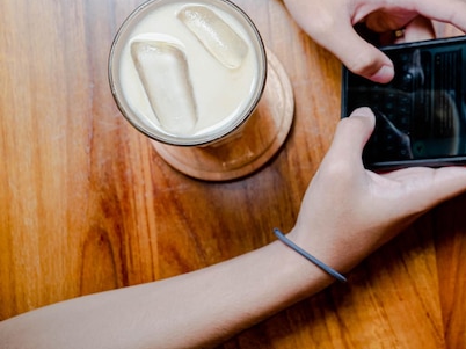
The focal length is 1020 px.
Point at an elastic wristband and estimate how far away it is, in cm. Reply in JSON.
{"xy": [310, 256], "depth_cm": 70.6}
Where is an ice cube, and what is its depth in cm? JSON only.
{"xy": [166, 84], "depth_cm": 67.1}
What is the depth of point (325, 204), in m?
0.692
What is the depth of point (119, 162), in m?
0.743
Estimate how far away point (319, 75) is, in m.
0.753
